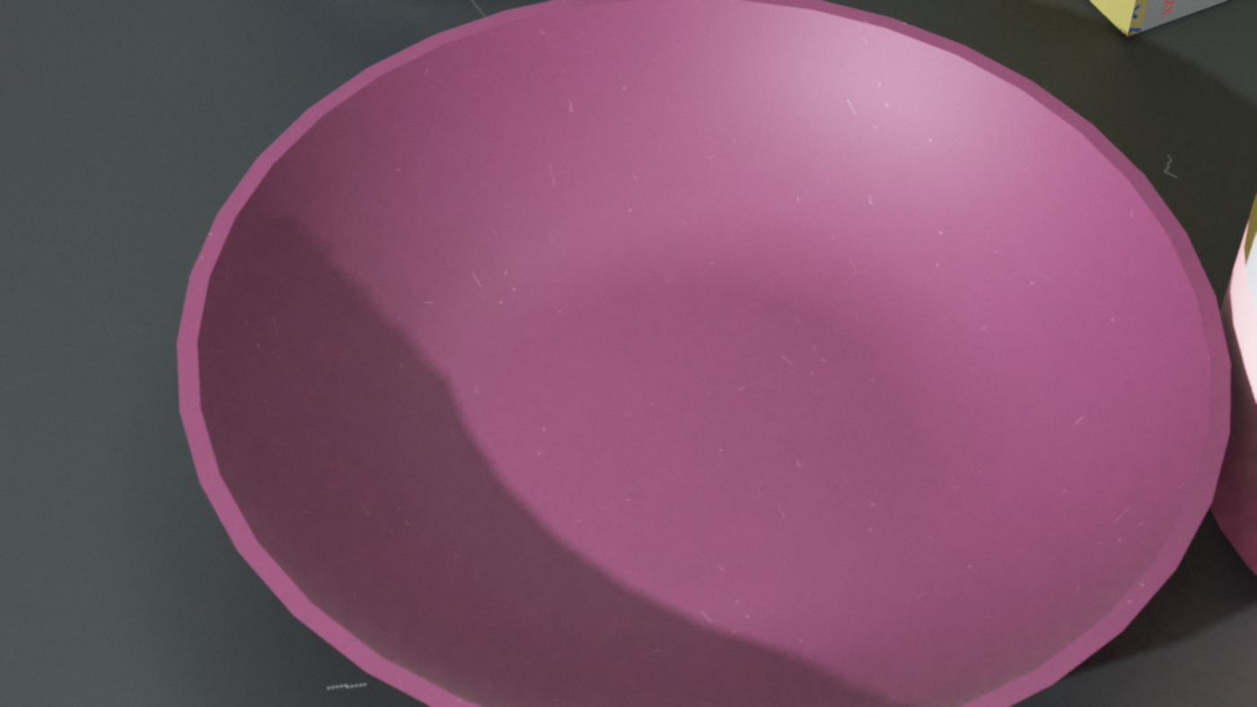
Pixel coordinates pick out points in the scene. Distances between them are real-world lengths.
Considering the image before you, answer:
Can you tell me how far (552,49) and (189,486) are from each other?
3.82 inches

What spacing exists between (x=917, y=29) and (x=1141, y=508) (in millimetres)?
100

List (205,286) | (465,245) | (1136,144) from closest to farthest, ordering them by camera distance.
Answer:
(205,286) < (465,245) < (1136,144)

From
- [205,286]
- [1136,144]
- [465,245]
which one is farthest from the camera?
[1136,144]

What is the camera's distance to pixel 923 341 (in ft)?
1.22

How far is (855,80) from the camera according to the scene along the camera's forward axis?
0.38 meters

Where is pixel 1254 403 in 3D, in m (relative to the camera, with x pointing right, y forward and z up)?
(0.093, 0.332, -0.007)

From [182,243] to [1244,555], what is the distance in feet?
0.61

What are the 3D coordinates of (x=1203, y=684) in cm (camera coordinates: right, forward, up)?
(8.5, 33.2, -4.9)

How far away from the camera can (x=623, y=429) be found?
358 millimetres

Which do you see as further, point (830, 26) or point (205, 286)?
point (830, 26)

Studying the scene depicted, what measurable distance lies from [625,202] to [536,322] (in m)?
0.03

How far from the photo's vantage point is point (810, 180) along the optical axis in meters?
0.39

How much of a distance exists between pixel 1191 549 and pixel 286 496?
14.0 cm

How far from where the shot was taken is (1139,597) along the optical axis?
0.992ft

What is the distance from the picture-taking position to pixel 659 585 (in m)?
0.34

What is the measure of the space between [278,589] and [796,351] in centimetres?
10.7

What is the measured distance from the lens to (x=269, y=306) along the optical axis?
34.9 cm

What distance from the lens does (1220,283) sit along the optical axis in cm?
38.7

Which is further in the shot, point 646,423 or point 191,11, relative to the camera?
point 191,11

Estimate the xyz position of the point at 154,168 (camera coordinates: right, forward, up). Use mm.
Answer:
(-85, 402, 33)

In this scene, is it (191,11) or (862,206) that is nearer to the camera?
(862,206)

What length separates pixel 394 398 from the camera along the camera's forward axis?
35.8 cm
